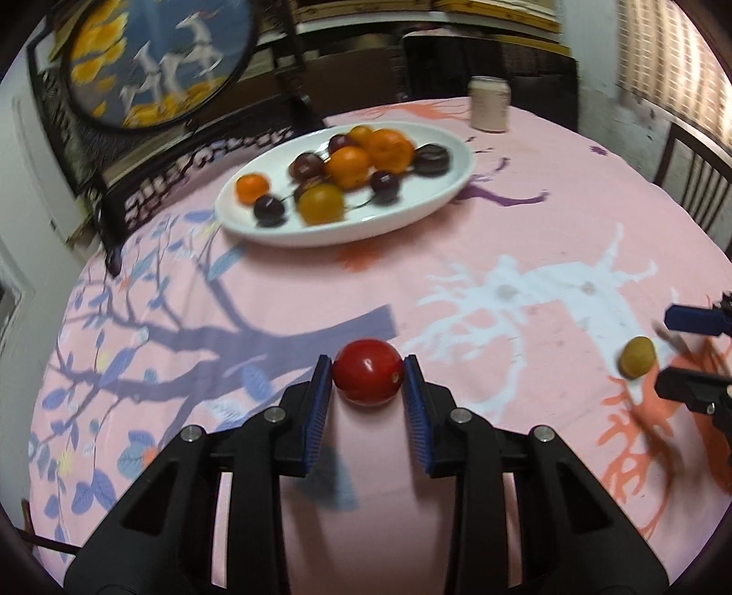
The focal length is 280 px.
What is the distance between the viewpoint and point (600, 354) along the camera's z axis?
0.12 metres

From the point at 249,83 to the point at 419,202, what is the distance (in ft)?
3.55

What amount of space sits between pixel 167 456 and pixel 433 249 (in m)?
0.19

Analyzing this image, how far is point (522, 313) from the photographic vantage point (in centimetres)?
15.0

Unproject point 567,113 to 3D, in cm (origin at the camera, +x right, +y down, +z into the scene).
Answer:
(115.2, -101.1, 105.2)

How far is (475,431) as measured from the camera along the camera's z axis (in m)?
0.07

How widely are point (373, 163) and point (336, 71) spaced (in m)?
0.94

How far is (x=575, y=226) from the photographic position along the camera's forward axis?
0.635 feet

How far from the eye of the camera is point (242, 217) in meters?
0.24

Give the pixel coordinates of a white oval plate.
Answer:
[439,192]

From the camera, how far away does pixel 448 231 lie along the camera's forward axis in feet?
0.68

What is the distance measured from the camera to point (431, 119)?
418 millimetres

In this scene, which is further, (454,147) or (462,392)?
(454,147)

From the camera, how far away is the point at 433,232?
20.7 cm

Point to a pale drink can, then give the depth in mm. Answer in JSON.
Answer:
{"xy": [490, 103], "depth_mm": 325}

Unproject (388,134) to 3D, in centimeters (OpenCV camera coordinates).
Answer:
(2.1, -14.7, 23.6)

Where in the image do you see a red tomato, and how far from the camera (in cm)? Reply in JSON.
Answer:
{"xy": [368, 378], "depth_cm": 10.8}

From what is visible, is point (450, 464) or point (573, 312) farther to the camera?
point (573, 312)

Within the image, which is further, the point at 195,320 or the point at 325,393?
the point at 195,320

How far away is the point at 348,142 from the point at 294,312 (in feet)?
0.68
